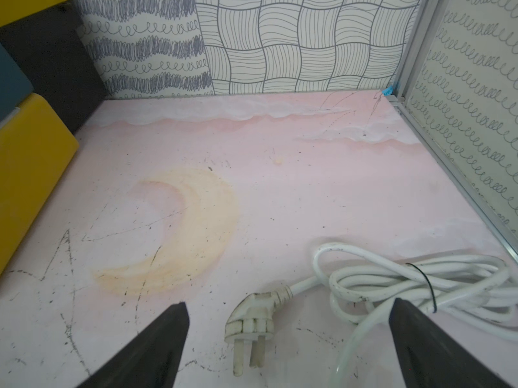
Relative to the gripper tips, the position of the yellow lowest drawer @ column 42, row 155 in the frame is higher.
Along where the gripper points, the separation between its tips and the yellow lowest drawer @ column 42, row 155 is 0.169 metres.
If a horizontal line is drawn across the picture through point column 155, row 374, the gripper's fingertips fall above it.
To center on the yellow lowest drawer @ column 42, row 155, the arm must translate left.
